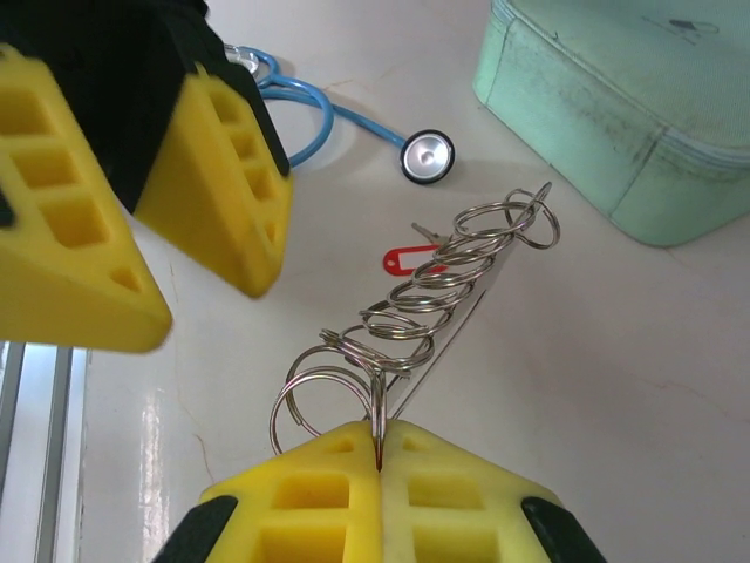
the small round silver disc at (428, 153) est. width: 4.4 centimetres
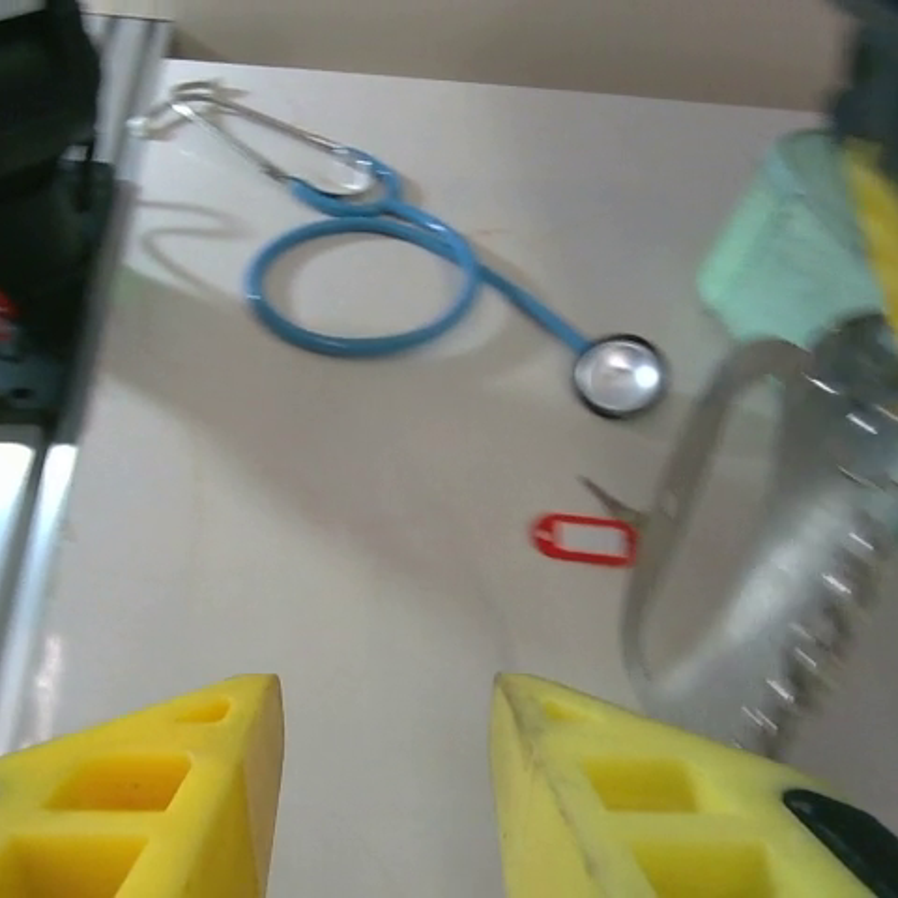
the round metal disc at (620, 378) est. width: 4.4 centimetres
